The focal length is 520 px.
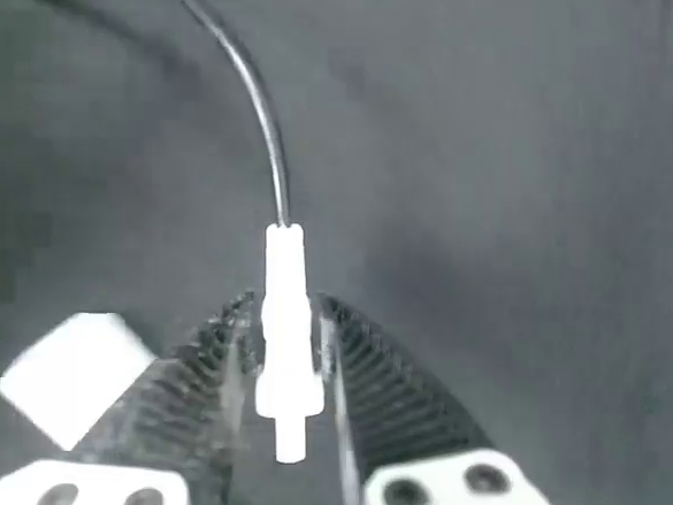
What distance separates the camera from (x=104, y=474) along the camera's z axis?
7.5 centimetres

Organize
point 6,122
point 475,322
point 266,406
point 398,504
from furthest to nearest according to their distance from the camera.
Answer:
point 475,322
point 6,122
point 266,406
point 398,504

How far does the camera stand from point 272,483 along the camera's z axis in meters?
0.188

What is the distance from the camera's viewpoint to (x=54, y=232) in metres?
0.161

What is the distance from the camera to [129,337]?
6.70 inches

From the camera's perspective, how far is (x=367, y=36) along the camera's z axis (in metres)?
0.156

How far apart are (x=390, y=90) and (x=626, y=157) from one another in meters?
0.080

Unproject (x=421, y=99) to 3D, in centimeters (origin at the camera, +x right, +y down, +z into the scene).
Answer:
(2.6, -4.7, 16.2)

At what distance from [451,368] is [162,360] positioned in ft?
0.368

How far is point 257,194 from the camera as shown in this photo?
0.539 feet

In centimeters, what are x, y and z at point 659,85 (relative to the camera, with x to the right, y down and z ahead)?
(10.2, -5.3, 16.8)

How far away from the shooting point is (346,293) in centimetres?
17.4

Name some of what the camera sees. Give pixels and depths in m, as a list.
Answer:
- small white plastic two-prong plug (285, 358): 0.122 m

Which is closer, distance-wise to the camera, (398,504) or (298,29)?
(398,504)

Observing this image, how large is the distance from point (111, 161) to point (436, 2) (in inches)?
4.30

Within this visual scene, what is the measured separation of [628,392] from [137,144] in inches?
7.40

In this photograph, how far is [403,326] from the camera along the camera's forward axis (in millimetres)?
179

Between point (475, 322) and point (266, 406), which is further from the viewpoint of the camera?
point (475, 322)
